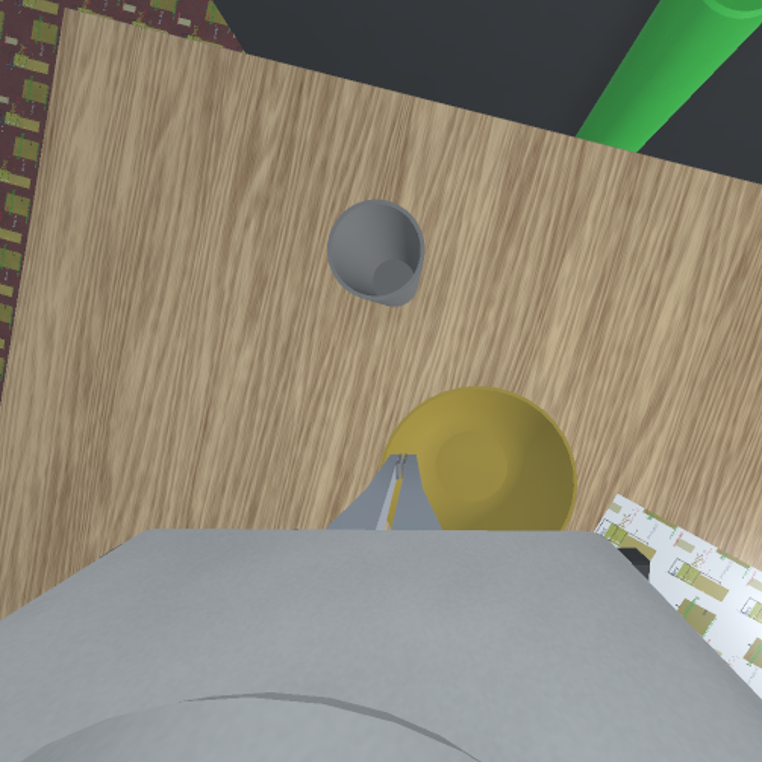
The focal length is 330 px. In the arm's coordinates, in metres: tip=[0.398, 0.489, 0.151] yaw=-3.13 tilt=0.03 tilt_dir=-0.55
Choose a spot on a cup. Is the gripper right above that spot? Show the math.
Cup: at (377, 252)
Going straight down, the gripper lands at: (418, 414)
Gap right in the image ≈ -0.036 m
Gap up in the image ≈ 0.147 m
Image right, in the arm's axes = (cos(yaw), sin(yaw)) = (cos(-3.13), sin(-3.13)) = (-1.000, -0.012)
Image up, in the arm's axes = (-sin(yaw), cos(yaw)) = (0.012, -1.000)
Move = gap right × image right + gap up × image up = -0.036 × (-1.000, -0.012) + 0.147 × (0.012, -1.000) = (0.038, -0.147) m
Goal = tip + move = (0.398, 0.489) + (0.038, -0.147) = (0.436, 0.342) m
Length of the move = √(0.038² + (-0.147)²) = 0.152 m
Lined up (within 0.02 m)? 0.152 ≥ 0.02, so no
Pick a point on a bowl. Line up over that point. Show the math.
Bowl: at (488, 461)
Going straight down, the gripper lands at: (418, 414)
Gap right in the image ≈ 0.068 m
Gap up in the image ≈ -0.053 m
Image right, in the arm's axes = (cos(yaw), sin(yaw)) = (cos(-3.13), sin(-3.13)) = (-1.000, -0.012)
Image up, in the arm's axes = (-sin(yaw), cos(yaw)) = (0.012, -1.000)
Move = gap right × image right + gap up × image up = 0.068 × (-1.000, -0.012) + (-0.053) × (0.012, -1.000) = (-0.069, 0.052) m
Goal = tip + move = (0.398, 0.489) + (-0.069, 0.052) = (0.329, 0.541) m
Length of the move = √((-0.069)² + 0.052²) = 0.086 m
Lined up before moving (within 0.02 m)? 0.086 ≥ 0.02, so no
